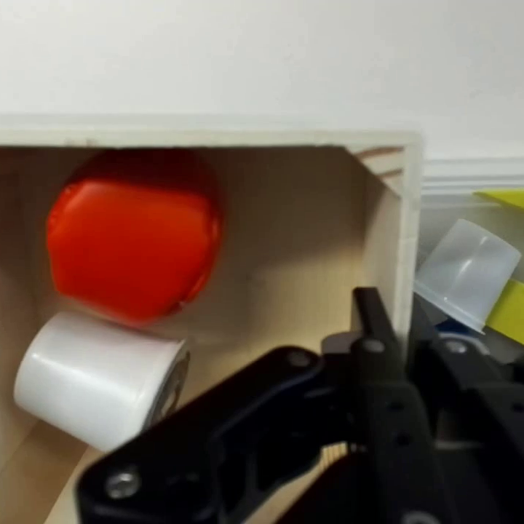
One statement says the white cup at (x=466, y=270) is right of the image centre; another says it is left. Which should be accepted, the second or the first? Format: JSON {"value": "the first"}
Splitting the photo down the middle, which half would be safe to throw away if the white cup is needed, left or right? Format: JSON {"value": "left"}
